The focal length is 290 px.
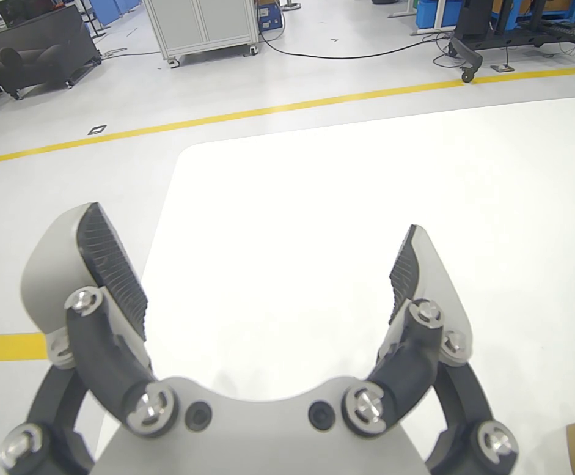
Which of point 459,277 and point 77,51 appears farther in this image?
point 77,51

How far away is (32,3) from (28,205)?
2562mm

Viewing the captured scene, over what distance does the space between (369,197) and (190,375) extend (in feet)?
0.82

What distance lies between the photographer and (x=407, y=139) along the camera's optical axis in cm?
39.6

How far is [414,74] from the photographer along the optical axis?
1991 millimetres

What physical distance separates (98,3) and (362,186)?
6.62 meters

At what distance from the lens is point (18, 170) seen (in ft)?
5.94

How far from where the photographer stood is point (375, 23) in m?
2.78

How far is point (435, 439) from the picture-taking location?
0.19 m

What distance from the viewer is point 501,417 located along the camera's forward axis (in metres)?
0.20

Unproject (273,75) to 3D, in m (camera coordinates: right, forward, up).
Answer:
(-0.109, 2.244, 1.303)

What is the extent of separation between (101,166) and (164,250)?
179.0 centimetres

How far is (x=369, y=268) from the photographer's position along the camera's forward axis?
27.6 centimetres

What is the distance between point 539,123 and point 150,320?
21.16 inches

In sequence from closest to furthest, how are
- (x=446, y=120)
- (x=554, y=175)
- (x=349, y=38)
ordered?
(x=554, y=175) → (x=446, y=120) → (x=349, y=38)

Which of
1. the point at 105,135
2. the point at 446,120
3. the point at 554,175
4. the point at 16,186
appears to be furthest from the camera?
the point at 105,135

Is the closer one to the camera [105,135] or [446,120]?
[446,120]

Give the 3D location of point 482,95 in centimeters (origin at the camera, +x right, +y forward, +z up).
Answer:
(118.3, 172.5, 85.8)

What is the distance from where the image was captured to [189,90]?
7.396 ft

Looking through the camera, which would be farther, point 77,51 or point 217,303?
point 77,51

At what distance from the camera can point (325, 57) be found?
2.37m

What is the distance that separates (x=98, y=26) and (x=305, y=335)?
6831 millimetres

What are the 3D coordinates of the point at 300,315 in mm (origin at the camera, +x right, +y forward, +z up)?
(11, 252, -65)
